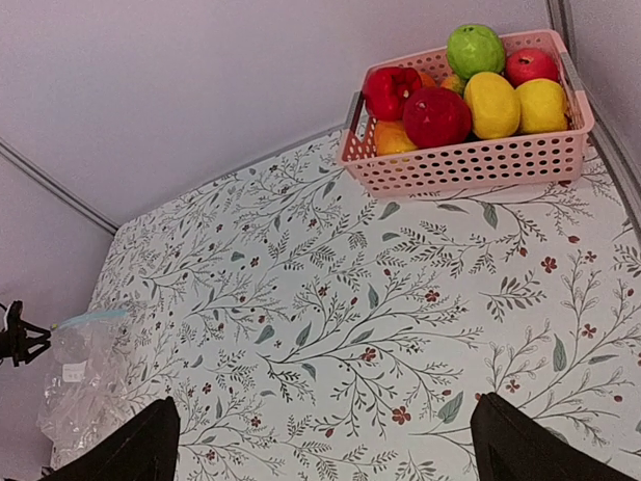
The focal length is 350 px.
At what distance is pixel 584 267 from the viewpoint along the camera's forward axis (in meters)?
0.278

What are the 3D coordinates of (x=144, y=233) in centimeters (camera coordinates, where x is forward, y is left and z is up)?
(80.4, 43.4, 1.8)

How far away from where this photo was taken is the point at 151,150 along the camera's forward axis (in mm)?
699

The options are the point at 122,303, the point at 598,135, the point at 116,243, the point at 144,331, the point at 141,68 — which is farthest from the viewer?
the point at 116,243

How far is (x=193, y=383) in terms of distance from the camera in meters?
0.466

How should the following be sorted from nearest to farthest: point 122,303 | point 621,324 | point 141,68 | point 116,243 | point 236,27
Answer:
point 621,324 < point 236,27 < point 141,68 < point 122,303 < point 116,243

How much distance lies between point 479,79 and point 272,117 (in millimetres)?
391

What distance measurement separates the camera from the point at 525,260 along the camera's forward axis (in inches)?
12.50

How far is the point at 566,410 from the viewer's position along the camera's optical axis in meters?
0.227

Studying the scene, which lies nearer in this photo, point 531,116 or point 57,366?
point 531,116

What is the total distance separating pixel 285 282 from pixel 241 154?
340 mm

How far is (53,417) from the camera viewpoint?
0.570 meters

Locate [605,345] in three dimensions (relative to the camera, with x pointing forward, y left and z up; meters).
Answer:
(0.234, -0.252, -0.093)

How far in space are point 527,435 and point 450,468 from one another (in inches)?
10.04

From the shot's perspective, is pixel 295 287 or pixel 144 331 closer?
pixel 295 287

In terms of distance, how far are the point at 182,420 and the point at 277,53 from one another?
57.5 centimetres

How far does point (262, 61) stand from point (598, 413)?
0.628m

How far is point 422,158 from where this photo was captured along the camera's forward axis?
1.201 ft

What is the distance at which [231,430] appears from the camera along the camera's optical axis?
393 mm

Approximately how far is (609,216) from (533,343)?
15.9 cm

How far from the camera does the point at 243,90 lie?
56.9 cm

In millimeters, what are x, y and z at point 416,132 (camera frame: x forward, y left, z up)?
(343, -98, 111)

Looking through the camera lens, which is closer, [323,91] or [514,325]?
[514,325]
